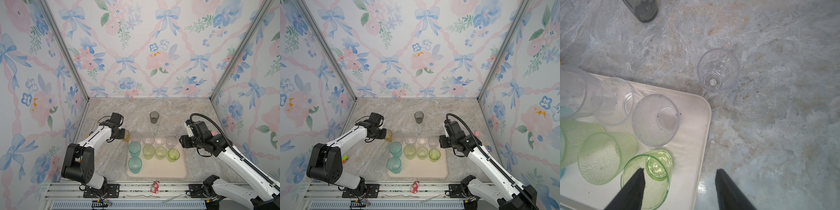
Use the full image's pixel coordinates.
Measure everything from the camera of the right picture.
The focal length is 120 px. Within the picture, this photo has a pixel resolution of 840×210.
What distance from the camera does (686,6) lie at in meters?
0.29

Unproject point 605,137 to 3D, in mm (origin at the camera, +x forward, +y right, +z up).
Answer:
(172, -145, -47)

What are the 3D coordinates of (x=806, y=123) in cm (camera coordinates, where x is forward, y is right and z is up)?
(26.7, 19.3, -3.2)

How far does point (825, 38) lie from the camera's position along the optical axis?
0.28 m

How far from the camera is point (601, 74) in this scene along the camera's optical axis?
266 millimetres

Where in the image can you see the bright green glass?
(660, 165)

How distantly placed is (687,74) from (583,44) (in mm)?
278

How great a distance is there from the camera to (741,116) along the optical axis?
0.870 ft

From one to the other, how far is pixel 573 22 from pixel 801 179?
605 mm

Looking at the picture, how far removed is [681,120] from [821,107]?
26.4 centimetres

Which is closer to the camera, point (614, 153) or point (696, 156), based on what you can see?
point (614, 153)

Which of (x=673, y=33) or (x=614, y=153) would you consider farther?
(x=673, y=33)

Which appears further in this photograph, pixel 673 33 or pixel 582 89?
pixel 673 33

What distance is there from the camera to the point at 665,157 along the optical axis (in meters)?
0.25

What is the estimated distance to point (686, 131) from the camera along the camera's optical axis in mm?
255

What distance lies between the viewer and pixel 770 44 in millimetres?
282

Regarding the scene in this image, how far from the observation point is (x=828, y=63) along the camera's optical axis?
28.0 cm

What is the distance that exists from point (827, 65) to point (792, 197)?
0.787 ft
